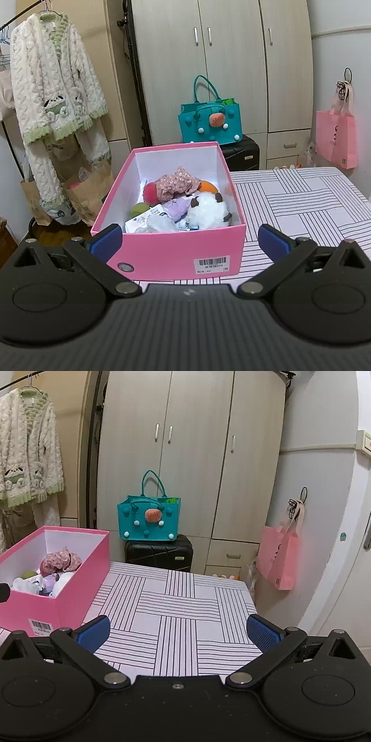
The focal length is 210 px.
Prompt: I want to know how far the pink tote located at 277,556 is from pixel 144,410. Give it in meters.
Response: 1.050m

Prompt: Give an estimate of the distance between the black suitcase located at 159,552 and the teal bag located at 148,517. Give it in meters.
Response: 0.185m

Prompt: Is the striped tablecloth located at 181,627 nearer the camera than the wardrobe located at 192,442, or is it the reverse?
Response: the striped tablecloth

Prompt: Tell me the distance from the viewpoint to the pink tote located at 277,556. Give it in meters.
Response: 1.014m

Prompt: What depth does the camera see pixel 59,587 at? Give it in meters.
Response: 0.349m

